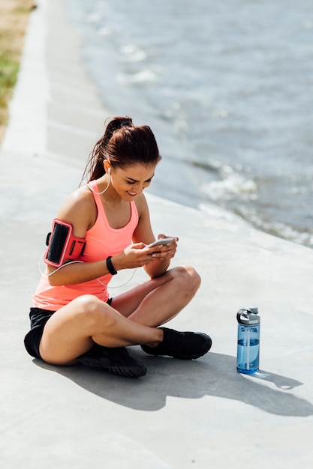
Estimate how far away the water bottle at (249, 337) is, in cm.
687.6
